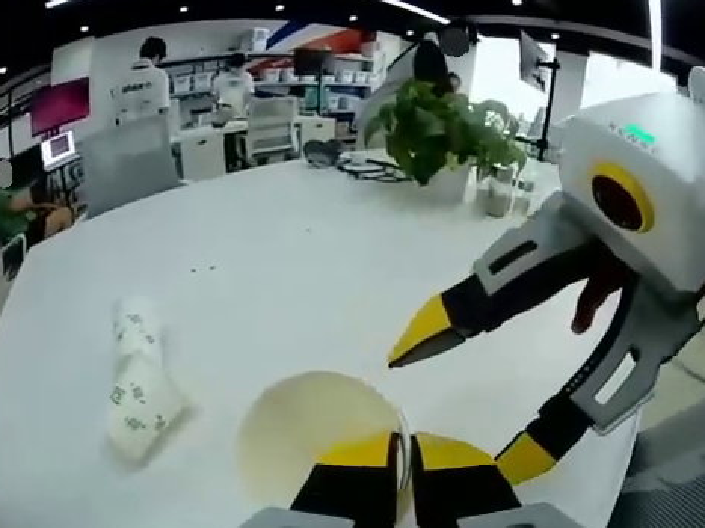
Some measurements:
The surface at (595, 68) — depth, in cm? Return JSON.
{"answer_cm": 321.7}

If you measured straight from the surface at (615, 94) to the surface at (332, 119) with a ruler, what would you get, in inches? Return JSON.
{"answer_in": 169.2}

